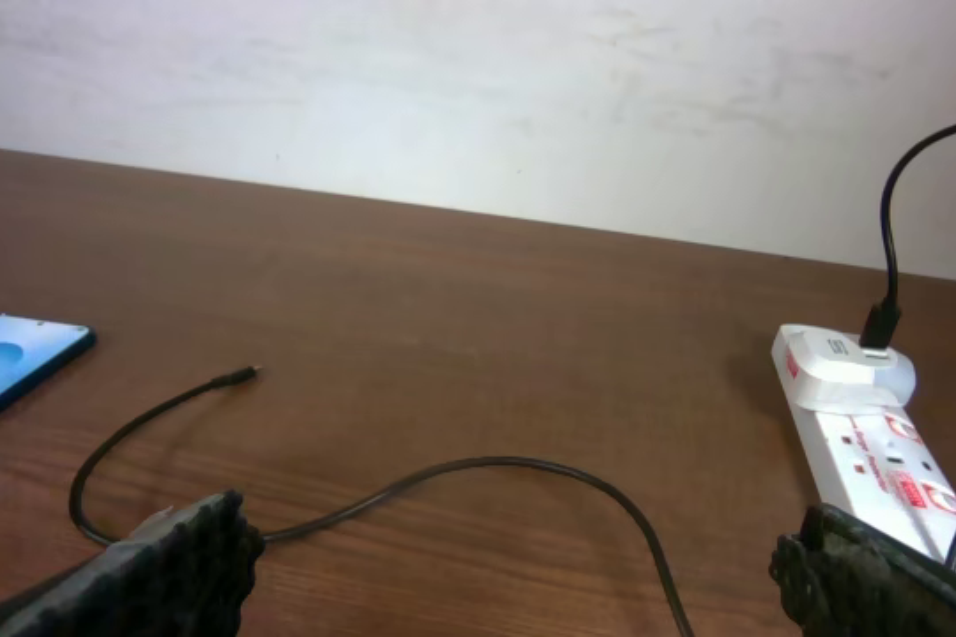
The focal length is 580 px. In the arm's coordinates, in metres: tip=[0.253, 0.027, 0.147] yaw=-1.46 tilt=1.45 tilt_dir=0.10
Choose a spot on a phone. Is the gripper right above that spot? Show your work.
Phone: at (18, 347)
Where the gripper would land: below the picture
Error right in the picture: about -0.306 m
Error up in the picture: about 0.226 m
Picture right, in the arm's axes = (cos(yaw), sin(yaw)) = (cos(-1.46), sin(-1.46)) = (0.111, -0.994)
Picture up, in the arm's axes = (-sin(yaw), cos(yaw)) = (0.994, 0.111)
Move = error right * picture right + error up * picture up = -0.306 * (0.111, -0.994) + 0.226 * (0.994, 0.111) = (0.191, 0.329) m
New position = tip + move = (0.253, 0.027) + (0.191, 0.329) = (0.444, 0.356) m
Length of the move = sqrt(0.191^2 + 0.329^2) = 0.380 m
Lined up (within 0.02 m)? 0.380 >= 0.02, so no
